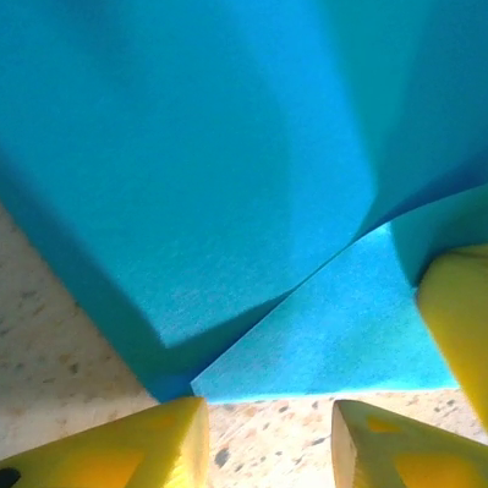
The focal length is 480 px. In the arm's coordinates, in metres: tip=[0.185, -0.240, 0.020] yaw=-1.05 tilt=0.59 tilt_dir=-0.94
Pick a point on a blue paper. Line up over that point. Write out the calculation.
Blue paper: pixel (196, 125)
Where the gripper would land: (243, 395)
Gap right in the image ≈ -0.007 m
Gap up in the image ≈ 0.057 m
Image right, in the arm's axes = (cos(yaw), sin(yaw)) = (cos(-1.05), sin(-1.05)) = (0.498, -0.867)
Image up, in the arm's axes = (-sin(yaw), cos(yaw)) = (0.867, 0.498)
Move = gap right × image right + gap up × image up = -0.007 × (0.498, -0.867) + 0.057 × (0.867, 0.498) = (0.046, 0.034) m
Goal = tip + move = (0.185, -0.240) + (0.046, 0.034) = (0.231, -0.206) m
Length of the move = √(0.046² + 0.034²) = 0.057 m
Lined up already (within 0.02 m)? 0.057 ≥ 0.02, so no
